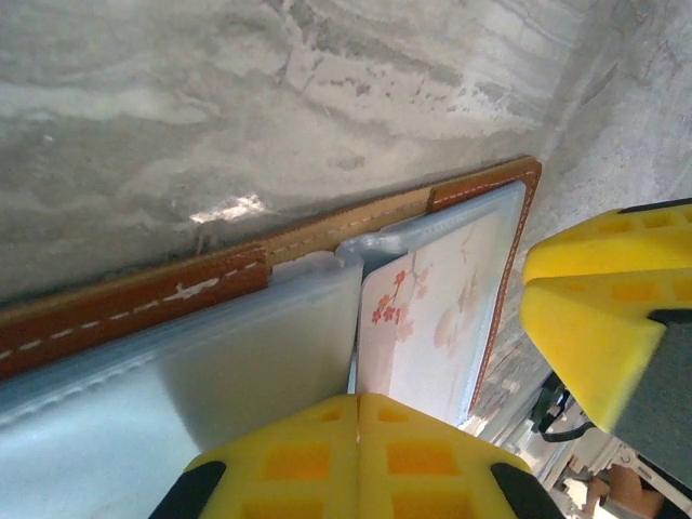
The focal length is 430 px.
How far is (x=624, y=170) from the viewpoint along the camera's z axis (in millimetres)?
223

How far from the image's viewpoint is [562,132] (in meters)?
0.139

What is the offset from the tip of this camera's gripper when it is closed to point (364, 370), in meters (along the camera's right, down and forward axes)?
(0.002, -0.010, 0.002)

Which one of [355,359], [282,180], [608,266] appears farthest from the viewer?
[608,266]

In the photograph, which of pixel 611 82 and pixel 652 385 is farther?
pixel 611 82

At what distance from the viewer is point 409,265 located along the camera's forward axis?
9.2 centimetres

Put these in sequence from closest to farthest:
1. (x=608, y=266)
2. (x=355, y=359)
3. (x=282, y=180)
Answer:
1. (x=282, y=180)
2. (x=355, y=359)
3. (x=608, y=266)

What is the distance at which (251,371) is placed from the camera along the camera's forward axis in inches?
2.66

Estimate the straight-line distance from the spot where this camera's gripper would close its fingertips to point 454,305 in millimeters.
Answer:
46

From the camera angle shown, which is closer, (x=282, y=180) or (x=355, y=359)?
(x=282, y=180)

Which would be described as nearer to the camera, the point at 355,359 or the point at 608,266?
the point at 355,359

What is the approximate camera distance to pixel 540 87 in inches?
4.46

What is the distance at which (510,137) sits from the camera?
0.374 ft

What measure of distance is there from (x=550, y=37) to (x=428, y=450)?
0.102 meters

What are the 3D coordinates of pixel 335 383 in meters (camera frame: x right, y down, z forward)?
(-0.003, 0.025, 0.087)

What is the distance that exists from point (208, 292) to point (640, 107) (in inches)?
8.50

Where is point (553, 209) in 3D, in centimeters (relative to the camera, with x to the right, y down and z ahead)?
(7.9, -2.0, 16.6)

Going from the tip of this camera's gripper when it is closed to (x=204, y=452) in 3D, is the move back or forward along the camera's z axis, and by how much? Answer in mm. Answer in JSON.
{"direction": "back", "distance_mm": 24}

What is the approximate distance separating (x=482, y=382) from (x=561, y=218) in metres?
0.081

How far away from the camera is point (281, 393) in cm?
7.6

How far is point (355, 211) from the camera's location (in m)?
0.079

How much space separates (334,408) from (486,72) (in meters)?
0.077

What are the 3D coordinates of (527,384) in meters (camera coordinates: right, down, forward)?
(0.124, 0.087, 0.297)

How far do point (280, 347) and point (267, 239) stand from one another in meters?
0.018

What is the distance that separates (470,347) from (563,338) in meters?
0.043

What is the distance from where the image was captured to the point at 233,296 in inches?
2.51

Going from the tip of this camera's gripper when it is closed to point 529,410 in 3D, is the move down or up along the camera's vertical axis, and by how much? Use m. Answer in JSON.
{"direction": "down", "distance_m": 0.094}
